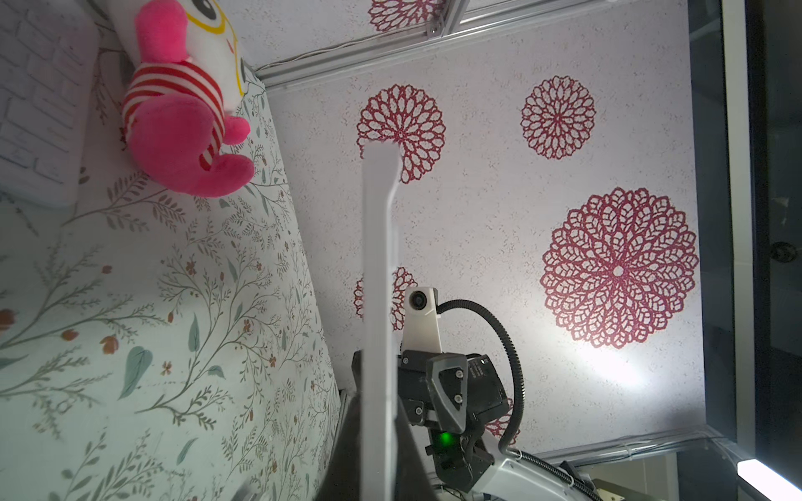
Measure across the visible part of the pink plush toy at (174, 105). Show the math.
Physical size ≈ 8.5 cm
Endpoints: (124, 134), (216, 82)
Size in pixels = √((216 − 124)² + (134 − 82)²) = 106 px
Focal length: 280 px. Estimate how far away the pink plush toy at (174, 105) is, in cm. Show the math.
Depth = focal length × physical size ÷ size in pixels = 280 × 8.5 ÷ 106 = 22.5 cm
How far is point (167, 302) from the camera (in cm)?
22.0
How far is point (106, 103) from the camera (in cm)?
20.5
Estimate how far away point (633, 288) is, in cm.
69.2
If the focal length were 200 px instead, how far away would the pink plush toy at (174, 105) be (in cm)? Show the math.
Depth = focal length × physical size ÷ size in pixels = 200 × 8.5 ÷ 106 = 16.0 cm
